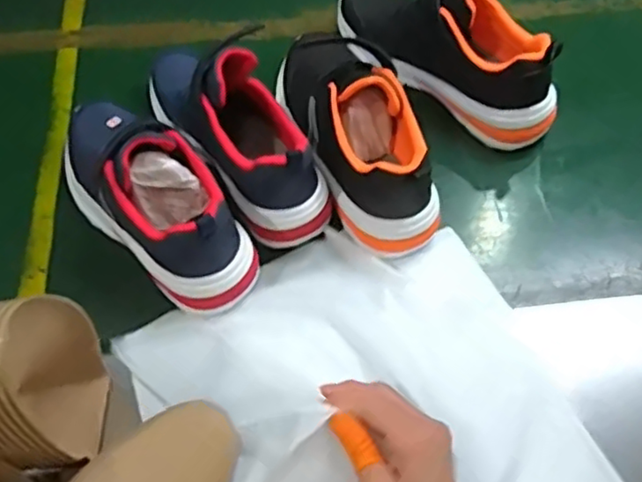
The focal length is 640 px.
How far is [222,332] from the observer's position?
524mm

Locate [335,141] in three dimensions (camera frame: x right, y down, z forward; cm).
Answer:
(1.3, -8.3, 53.3)

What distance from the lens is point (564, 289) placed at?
0.56 m

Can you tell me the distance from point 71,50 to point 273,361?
0.43 metres

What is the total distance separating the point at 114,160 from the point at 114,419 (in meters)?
0.19

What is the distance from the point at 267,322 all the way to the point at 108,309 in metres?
0.14

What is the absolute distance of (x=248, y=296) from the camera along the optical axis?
55.3cm

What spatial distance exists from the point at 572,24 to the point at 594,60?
5.6cm

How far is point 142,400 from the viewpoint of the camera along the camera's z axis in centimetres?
48.7

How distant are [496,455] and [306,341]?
16.4 cm

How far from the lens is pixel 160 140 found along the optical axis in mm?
511

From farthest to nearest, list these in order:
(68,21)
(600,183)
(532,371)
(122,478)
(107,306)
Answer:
(68,21) > (600,183) > (107,306) > (532,371) > (122,478)

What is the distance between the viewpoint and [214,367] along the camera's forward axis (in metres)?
0.50

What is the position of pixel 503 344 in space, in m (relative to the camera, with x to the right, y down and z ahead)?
(0.143, 0.081, 0.498)

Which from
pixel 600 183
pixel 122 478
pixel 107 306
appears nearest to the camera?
pixel 122 478

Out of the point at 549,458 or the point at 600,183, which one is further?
the point at 600,183

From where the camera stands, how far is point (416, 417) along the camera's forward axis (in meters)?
0.42

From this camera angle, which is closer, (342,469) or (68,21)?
(342,469)

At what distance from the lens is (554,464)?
447 millimetres

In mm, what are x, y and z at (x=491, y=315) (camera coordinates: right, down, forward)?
(139, 61, 516)

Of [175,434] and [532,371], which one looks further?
[532,371]

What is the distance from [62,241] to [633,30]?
651mm

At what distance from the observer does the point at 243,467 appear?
1.477 ft
